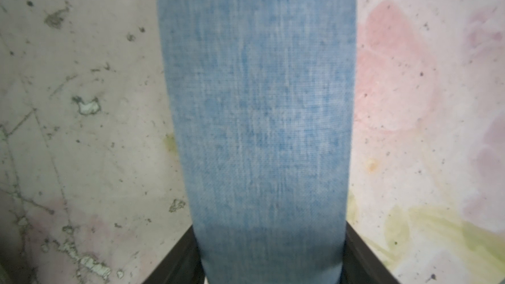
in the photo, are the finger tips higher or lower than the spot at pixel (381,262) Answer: higher
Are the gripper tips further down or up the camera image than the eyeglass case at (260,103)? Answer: down
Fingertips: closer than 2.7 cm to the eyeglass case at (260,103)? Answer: no
